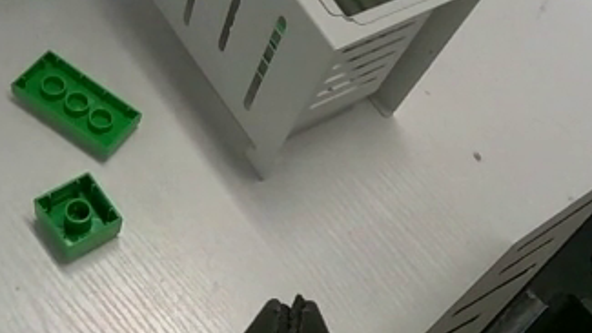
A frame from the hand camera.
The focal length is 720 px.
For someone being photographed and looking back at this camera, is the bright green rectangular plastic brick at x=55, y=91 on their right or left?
Right
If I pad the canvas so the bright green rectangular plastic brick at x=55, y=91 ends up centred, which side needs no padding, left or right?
Right
